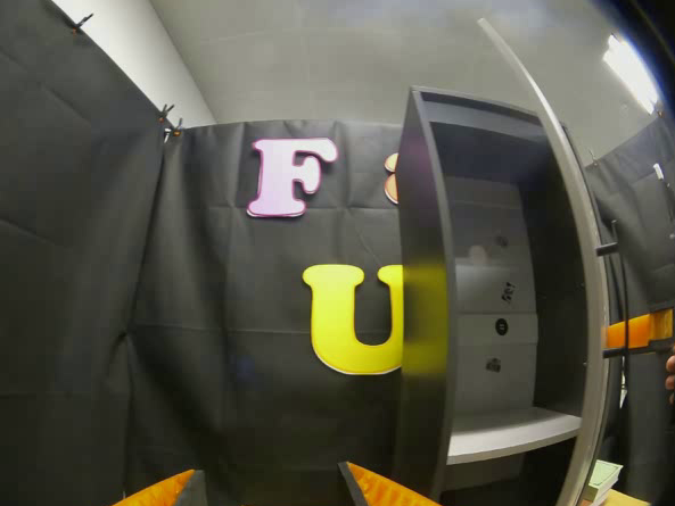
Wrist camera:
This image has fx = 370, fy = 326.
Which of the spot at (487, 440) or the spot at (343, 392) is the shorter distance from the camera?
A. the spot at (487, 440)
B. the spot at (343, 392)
A.
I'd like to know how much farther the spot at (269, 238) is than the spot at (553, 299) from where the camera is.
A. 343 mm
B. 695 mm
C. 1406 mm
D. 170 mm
A.
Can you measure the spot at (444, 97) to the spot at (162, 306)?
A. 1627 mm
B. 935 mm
B.
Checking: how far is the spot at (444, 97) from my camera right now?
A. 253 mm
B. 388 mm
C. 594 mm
C.
